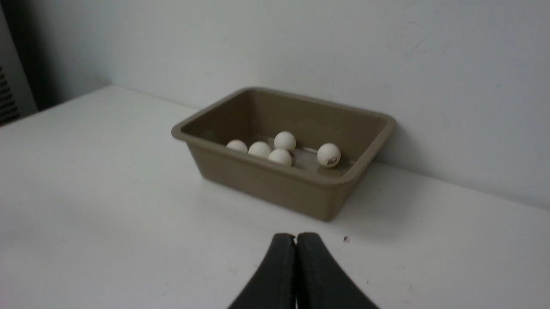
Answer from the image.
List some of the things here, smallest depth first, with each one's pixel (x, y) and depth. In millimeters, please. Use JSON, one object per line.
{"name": "white ball", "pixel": [282, 156], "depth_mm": 642}
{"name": "white ball", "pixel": [328, 155], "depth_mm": 660}
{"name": "white ball", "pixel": [260, 149], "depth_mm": 677}
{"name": "white ball", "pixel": [239, 145], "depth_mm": 687}
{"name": "white ball", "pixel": [283, 140], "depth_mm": 704}
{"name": "brown plastic bin", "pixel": [249, 115], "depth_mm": 775}

